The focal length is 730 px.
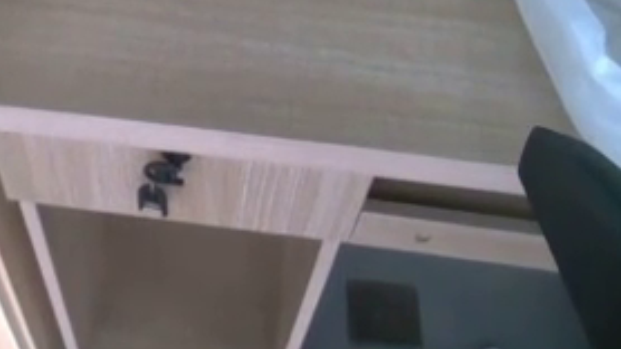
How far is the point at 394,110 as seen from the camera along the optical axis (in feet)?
1.681

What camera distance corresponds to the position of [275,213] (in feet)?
1.891

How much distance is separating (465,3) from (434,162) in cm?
15.3

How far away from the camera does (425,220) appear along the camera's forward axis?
58.5cm

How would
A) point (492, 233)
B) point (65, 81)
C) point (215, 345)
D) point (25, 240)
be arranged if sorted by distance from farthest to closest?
point (215, 345), point (25, 240), point (492, 233), point (65, 81)

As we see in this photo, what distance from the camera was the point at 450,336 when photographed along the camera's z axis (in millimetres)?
1186

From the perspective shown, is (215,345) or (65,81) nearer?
(65,81)

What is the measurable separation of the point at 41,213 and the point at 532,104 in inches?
15.95

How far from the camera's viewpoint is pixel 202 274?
1034 mm

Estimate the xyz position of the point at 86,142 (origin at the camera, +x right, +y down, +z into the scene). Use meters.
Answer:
(-0.155, -0.022, 0.502)

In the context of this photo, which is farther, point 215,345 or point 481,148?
point 215,345

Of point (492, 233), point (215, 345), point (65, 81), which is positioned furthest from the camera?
point (215, 345)

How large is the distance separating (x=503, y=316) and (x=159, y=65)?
2.850 feet

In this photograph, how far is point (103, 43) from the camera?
506 mm

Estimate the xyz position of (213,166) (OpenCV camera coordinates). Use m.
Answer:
(-0.069, -0.005, 0.526)

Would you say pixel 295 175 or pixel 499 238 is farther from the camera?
pixel 499 238

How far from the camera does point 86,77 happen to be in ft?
1.593

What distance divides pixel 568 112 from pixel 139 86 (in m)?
0.273

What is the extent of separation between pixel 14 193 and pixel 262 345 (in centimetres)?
50.3

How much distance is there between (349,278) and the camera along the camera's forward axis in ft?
3.974

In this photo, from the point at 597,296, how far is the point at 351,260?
1.132 meters

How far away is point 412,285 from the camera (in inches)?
48.22

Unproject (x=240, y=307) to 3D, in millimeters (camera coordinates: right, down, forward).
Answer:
(-98, 182, 1018)
